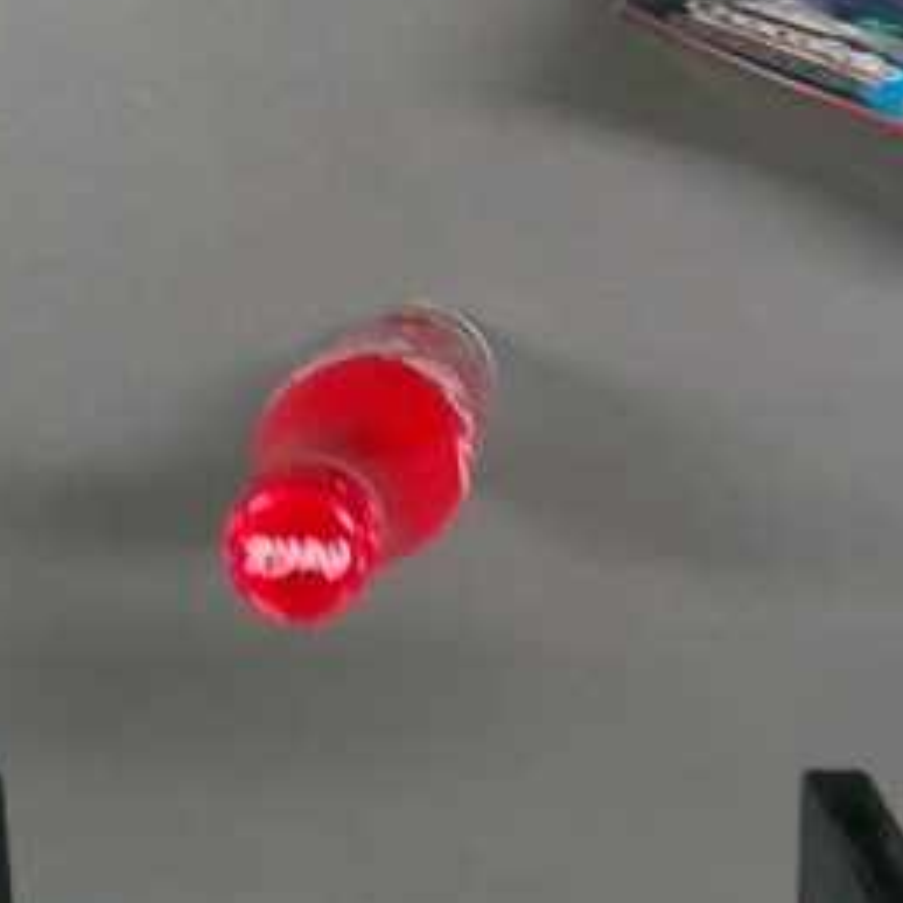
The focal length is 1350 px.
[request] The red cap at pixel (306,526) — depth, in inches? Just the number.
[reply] 10.0
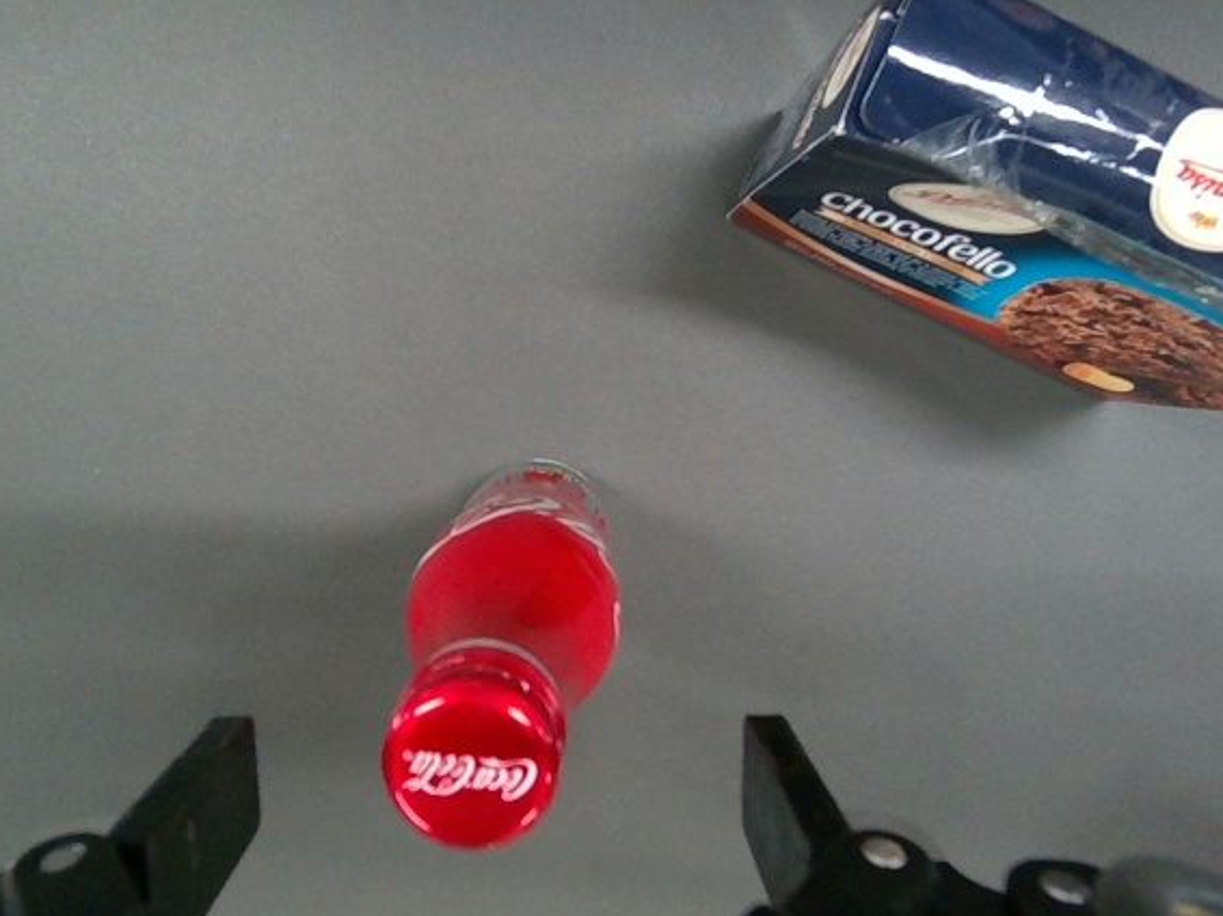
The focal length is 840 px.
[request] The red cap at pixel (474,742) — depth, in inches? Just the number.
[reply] 5.0
